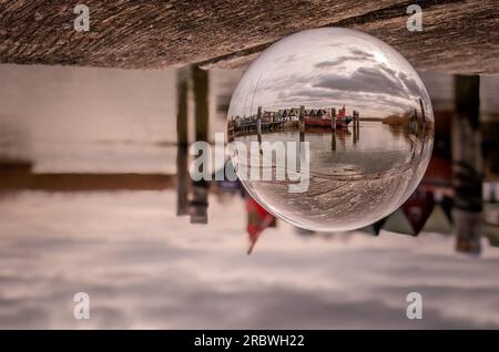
I'd like the distance from the camera to the glass sphere at (329, 130). In centimeters, please. Digits only.
=> 36.6
Tell me how far into the scene the point at (247, 151) sits, measured from the camera. In centimeters, please. Digits only.
=> 39.2
The point at (264, 122) — depth, in centimeters? Digits only.
=> 37.9
Does the point at (159, 14) appear deeper in the image than the point at (397, 143)? Yes or no?
=> yes
What distance separates the point at (397, 143) from the glass sphere at (329, 130), in centimeters? Digits only.
=> 2.9
